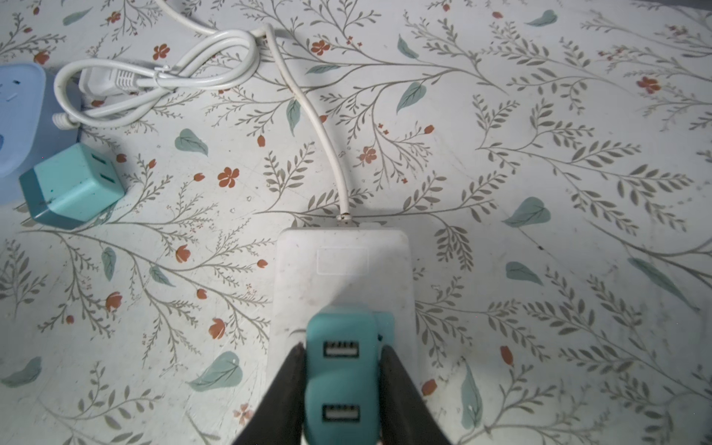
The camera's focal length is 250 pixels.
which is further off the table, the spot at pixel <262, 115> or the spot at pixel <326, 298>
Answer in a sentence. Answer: It's the spot at pixel <326, 298>.
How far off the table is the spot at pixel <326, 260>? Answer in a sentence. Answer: Its height is 1.2 inches.
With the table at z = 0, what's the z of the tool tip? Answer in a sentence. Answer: The tips are 2.6 inches up.
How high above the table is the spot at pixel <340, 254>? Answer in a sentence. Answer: It's 1.2 inches up.
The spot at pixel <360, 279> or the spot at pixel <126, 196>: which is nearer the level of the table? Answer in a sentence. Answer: It's the spot at pixel <126, 196>.
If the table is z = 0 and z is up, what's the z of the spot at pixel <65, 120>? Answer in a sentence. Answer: It's 0.8 inches up.
